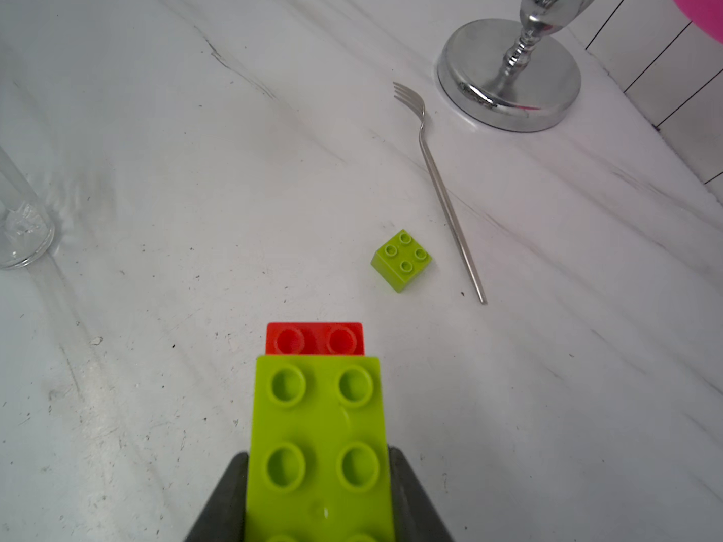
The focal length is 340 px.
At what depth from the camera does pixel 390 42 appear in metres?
0.405

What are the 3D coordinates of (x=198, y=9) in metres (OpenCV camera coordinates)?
(-0.191, -0.283, 0.377)

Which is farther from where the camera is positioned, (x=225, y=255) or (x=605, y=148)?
(x=605, y=148)

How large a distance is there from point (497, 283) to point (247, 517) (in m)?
0.264

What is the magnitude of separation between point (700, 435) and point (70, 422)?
1.394 ft

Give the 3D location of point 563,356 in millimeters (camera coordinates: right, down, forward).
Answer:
(148, 60, 276)

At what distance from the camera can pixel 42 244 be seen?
8.86 inches

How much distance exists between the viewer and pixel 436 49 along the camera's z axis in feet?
1.355

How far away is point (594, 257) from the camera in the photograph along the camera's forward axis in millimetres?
322

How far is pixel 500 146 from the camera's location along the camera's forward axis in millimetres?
361

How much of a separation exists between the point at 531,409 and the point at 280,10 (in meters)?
0.459

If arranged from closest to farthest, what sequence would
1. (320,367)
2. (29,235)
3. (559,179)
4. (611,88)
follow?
1. (320,367)
2. (29,235)
3. (559,179)
4. (611,88)

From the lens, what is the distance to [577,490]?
0.777 feet

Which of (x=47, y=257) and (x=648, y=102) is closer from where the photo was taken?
(x=47, y=257)

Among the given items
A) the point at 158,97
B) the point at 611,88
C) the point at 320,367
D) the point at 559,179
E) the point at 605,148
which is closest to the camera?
the point at 320,367

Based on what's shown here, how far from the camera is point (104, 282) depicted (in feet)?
0.751

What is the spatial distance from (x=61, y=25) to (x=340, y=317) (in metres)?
0.421

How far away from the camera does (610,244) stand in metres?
0.331

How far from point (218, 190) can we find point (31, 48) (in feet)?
0.866

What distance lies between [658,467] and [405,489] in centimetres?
27.3

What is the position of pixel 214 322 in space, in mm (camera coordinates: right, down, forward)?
(-107, 35, 234)

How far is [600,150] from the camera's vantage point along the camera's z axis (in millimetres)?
384
